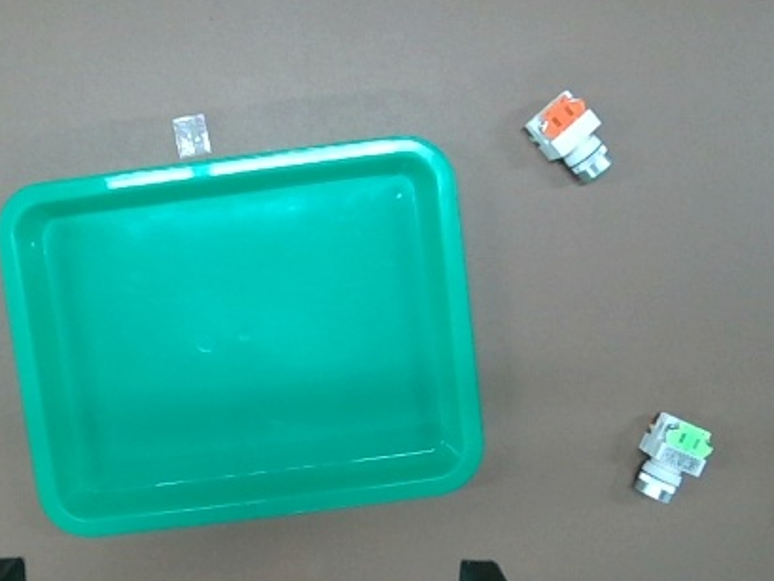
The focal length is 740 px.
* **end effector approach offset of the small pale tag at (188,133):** 0.398 m
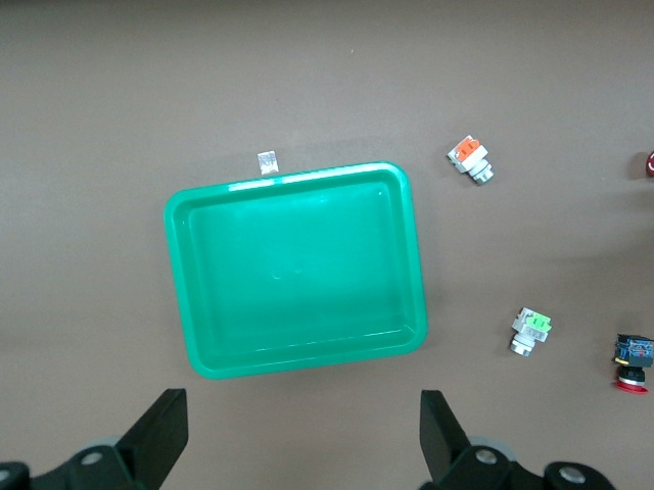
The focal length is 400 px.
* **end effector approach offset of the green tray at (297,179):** 0.373 m
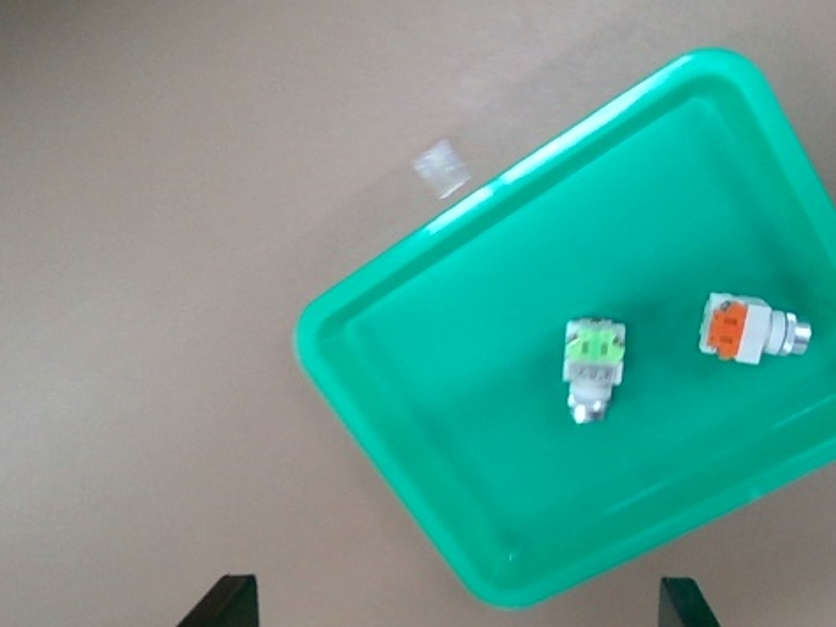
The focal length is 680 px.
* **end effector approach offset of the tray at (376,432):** 0.293 m
